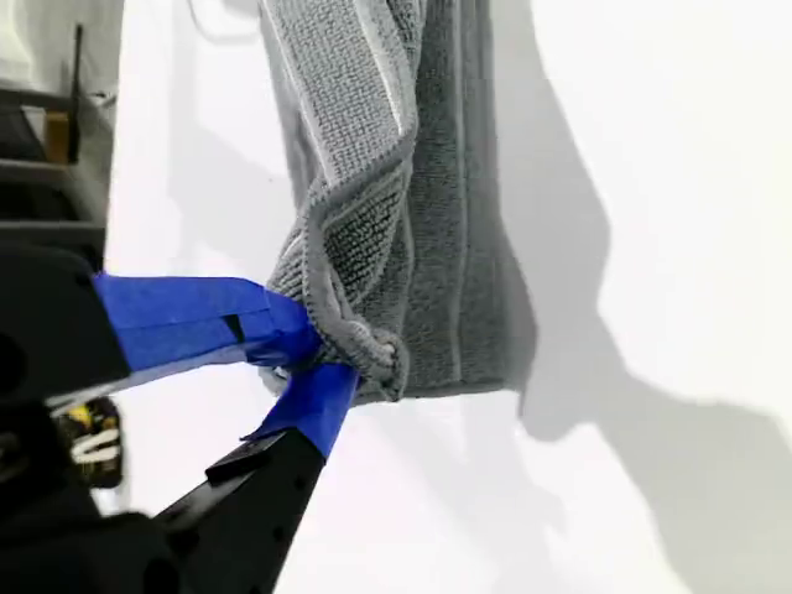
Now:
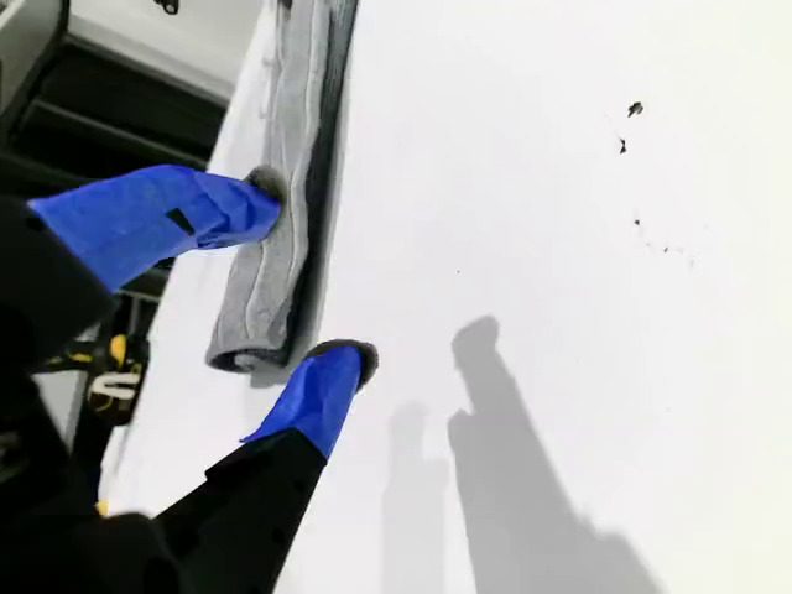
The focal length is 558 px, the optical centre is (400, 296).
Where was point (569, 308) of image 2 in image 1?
out of view
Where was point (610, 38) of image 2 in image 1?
out of view
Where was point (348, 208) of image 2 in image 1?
[521, 189]
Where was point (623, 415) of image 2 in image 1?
out of view
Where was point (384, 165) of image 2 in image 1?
[580, 130]
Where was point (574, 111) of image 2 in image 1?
out of view
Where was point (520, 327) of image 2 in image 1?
out of view
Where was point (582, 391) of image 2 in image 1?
out of view
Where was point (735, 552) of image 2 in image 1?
out of view
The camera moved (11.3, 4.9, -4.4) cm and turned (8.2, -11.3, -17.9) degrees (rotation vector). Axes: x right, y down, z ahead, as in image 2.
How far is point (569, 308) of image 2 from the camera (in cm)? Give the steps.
Same point in image 1: out of view, so can't triangulate
Estimated depth ≈ 12.2 cm
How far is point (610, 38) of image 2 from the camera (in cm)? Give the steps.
Same point in image 1: out of view, so can't triangulate
Estimated depth ≈ 12.9 cm
